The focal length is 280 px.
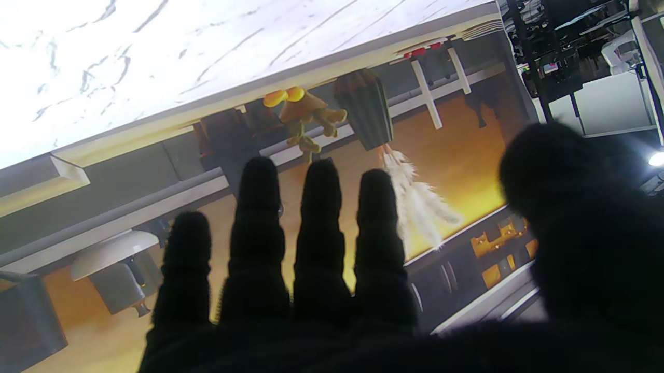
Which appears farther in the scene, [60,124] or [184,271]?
[60,124]

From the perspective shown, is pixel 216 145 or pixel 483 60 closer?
pixel 216 145

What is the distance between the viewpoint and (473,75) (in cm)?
77.7

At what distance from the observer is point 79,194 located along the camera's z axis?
50.4 cm

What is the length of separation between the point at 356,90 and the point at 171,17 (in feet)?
1.789

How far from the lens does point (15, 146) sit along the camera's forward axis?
260 millimetres

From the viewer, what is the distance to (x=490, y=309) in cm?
78.6

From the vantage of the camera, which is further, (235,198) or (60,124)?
(235,198)

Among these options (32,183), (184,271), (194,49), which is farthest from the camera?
(32,183)

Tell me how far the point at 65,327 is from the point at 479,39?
1.153 m

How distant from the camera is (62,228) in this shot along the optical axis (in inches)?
19.60

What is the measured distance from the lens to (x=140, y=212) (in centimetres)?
54.1

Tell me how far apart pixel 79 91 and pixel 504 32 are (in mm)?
997

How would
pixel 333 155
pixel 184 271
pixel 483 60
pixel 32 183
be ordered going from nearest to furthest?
1. pixel 184 271
2. pixel 32 183
3. pixel 333 155
4. pixel 483 60

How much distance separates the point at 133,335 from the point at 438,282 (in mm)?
700

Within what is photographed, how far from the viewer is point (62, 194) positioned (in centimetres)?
49.3

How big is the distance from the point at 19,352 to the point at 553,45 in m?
3.243

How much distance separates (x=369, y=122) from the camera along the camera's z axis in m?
0.693

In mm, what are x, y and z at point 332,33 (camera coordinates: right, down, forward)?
(10, -159, 292)

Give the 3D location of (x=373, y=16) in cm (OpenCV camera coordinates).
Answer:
(5.3, -17.7, 29.1)

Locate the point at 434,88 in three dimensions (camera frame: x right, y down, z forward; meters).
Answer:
(0.296, -0.260, 0.745)

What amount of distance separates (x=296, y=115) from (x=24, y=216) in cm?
52.3

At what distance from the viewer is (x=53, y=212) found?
49.1 centimetres
